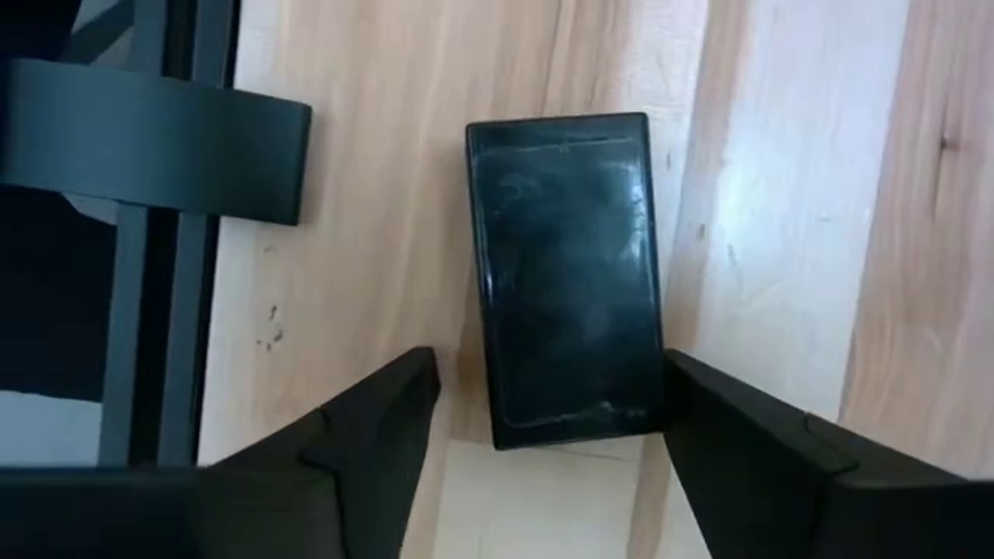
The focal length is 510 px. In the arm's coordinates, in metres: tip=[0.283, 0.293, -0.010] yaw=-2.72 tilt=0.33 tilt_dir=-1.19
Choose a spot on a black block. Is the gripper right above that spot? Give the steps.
Black block: pixel (564, 280)
Where the gripper would land: (545, 368)
Gap right in the image ≈ 0.001 m
Gap up in the image ≈ 0.019 m
Image right, in the arm's axes = (cos(yaw), sin(yaw)) = (cos(-2.72), sin(-2.72)) = (-0.912, -0.409)
Image up, in the arm's axes = (-sin(yaw), cos(yaw)) = (0.409, -0.912)
Move = gap right × image right + gap up × image up = 0.001 × (-0.912, -0.409) + 0.019 × (0.409, -0.912) = (0.007, -0.018) m
New position = tip + move = (0.283, 0.293) + (0.007, -0.018) = (0.290, 0.275) m
Distance to move = √(0.007² + (-0.018)²) = 0.019 m
Lined up (within 0.02 m)? 0.019 < 0.02, so yes
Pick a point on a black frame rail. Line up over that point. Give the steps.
Black frame rail: pixel (128, 326)
Where the gripper would land: (545, 368)
Gap right in the image ≈ -0.085 m
Gap up in the image ≈ 0.009 m
Image right, in the arm's axes = (cos(yaw), sin(yaw)) = (cos(-2.72), sin(-2.72)) = (-0.912, -0.409)
Image up, in the arm's axes = (-sin(yaw), cos(yaw)) = (0.409, -0.912)
Move = gap right × image right + gap up × image up = -0.085 × (-0.912, -0.409) + 0.009 × (0.409, -0.912) = (0.081, 0.027) m
New position = tip + move = (0.283, 0.293) + (0.081, 0.027) = (0.364, 0.320) m
Distance to move = √(0.081² + 0.027²) = 0.085 m
Lined up already (within 0.02 m)? 0.085 ≥ 0.02, so no
